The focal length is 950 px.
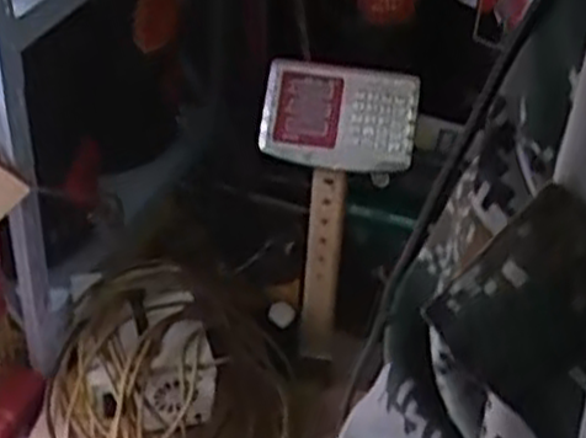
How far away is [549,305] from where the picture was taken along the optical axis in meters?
0.284

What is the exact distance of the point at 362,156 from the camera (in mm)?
1492

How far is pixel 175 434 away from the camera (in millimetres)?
1503

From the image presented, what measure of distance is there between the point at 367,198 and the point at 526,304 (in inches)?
61.44

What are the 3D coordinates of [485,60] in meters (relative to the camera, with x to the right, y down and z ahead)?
(0.373, -0.306, 1.826)

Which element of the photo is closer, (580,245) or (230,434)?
(580,245)

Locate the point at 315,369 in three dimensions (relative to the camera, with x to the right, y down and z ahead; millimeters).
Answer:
(41, 273, 1703)

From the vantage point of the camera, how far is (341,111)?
4.902 feet

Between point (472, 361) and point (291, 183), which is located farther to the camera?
point (291, 183)

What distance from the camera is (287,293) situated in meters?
1.700

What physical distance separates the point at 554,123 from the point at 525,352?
74 millimetres

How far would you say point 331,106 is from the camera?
4.896 ft

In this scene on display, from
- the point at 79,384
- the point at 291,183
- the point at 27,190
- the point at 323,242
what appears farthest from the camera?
the point at 291,183

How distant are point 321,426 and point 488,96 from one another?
1.379 metres

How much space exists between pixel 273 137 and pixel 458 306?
1.191 m

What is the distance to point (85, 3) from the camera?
142.7cm

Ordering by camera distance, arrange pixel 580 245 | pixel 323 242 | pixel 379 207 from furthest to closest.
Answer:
pixel 379 207 > pixel 323 242 > pixel 580 245

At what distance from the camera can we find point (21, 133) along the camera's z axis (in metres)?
1.549

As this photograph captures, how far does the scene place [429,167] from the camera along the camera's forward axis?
1940 mm

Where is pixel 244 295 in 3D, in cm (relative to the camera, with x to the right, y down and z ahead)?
(-8.4, 13.3, 163.4)

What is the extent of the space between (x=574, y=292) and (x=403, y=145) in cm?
121.2

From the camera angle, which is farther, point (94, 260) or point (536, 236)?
point (94, 260)

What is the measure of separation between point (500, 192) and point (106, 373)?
3.845ft
